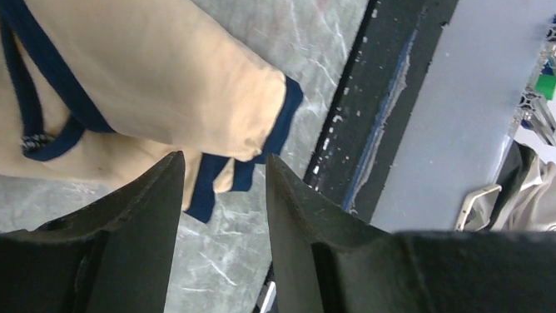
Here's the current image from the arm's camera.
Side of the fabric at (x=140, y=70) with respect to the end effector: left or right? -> left
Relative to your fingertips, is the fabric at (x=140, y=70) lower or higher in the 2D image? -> higher
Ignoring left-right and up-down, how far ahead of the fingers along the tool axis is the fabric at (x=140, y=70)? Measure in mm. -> 26
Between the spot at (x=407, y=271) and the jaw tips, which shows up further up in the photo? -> the jaw tips
